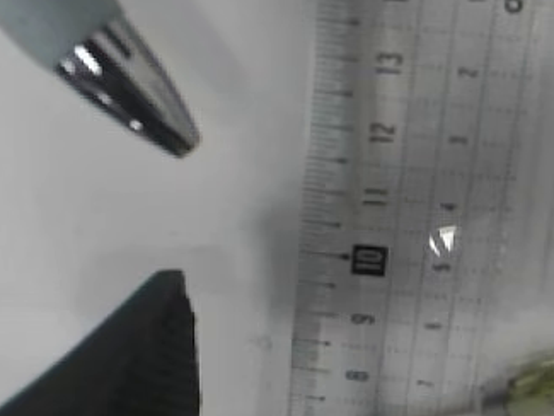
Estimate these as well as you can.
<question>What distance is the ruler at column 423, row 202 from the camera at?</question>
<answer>about 12 centimeters</answer>
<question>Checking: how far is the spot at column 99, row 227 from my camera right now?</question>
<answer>about 13 centimeters</answer>
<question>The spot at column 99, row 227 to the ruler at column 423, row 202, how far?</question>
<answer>about 5 centimeters</answer>
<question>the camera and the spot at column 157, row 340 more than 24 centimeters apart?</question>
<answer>no</answer>
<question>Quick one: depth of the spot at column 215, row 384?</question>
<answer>about 15 centimeters</answer>
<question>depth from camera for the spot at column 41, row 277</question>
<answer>about 14 centimeters</answer>
